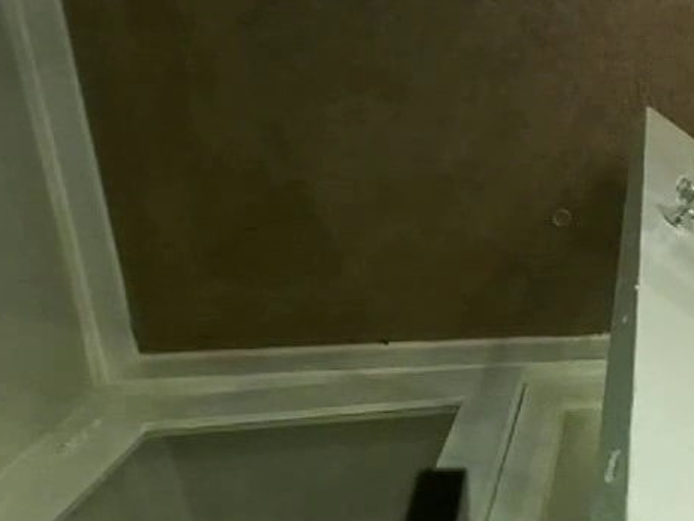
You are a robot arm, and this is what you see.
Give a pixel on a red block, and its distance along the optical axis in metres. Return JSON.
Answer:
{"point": null, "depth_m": null}
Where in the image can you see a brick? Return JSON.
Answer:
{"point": null}
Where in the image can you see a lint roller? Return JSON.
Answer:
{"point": null}
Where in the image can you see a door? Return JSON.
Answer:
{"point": [684, 421]}
